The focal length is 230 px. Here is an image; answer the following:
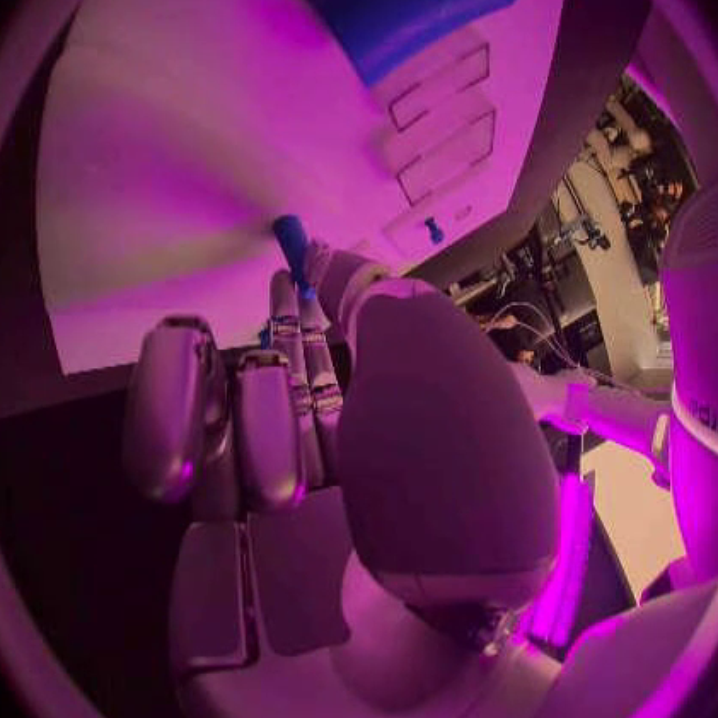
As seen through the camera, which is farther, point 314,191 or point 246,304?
point 246,304

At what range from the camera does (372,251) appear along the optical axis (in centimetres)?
22.7

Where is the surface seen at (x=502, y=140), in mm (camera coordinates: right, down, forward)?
(118, -144, 133)

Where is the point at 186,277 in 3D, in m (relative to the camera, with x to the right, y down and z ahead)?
(-0.114, -0.042, 0.123)

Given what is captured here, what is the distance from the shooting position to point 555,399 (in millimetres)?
352

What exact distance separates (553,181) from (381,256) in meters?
0.315

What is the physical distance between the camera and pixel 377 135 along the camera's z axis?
0.340 feet

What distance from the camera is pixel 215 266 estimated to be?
0.132 m

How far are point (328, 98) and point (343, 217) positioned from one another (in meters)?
0.086

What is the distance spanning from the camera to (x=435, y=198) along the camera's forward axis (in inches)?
6.88

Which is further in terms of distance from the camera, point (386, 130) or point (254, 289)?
point (254, 289)

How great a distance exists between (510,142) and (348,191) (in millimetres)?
152

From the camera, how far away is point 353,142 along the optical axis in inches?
4.03

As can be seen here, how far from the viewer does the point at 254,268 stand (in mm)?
159

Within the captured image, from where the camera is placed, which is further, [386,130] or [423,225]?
[423,225]

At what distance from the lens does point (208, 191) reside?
0.085 m

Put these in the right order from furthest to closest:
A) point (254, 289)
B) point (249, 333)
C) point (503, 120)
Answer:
point (249, 333) → point (254, 289) → point (503, 120)

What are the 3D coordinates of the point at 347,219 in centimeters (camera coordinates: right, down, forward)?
(-0.9, -8.6, 16.3)

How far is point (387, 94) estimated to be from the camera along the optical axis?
7.9cm

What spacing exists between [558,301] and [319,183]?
148.1 centimetres

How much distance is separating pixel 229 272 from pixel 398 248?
0.576ft

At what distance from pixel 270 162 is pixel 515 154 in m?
0.221

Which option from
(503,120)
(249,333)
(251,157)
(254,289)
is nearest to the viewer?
(251,157)
